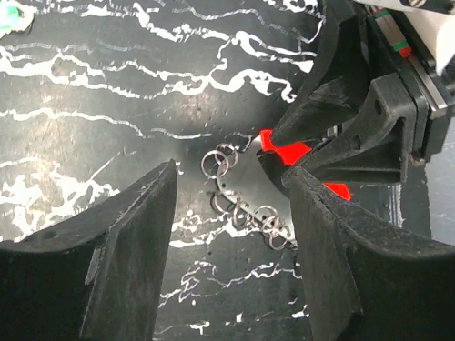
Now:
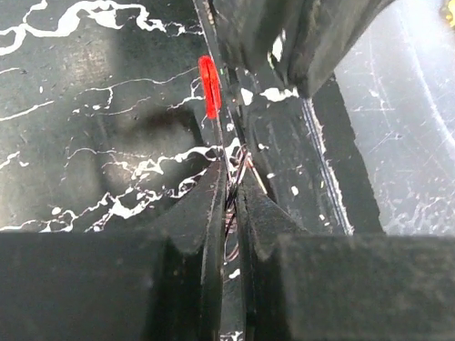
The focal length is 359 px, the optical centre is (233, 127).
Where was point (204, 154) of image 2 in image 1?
hidden
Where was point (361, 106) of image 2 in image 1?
[444, 214]
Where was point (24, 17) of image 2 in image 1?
[210, 72]
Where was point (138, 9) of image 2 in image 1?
[285, 84]
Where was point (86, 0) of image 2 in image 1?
[252, 69]
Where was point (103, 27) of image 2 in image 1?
[257, 92]
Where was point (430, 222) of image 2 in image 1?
out of view
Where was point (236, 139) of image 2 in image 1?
hidden
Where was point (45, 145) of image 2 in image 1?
[197, 164]
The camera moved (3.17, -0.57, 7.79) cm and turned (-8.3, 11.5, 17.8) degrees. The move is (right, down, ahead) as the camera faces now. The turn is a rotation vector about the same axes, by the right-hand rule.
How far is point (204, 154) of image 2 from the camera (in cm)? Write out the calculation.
Match in image 1: hidden, so can't triangulate
Estimated depth ≈ 28.1 cm
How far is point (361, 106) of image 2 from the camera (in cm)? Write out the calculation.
Match in image 1: (444, 214)
Lens distortion: small
Without the rotation = (444, 214) rotated by (8.3, -11.5, -17.8) degrees = (362, 105)
Parallax in x = 362 - 361 = 1 px, too small to triangulate
Estimated depth ≈ 38.7 cm
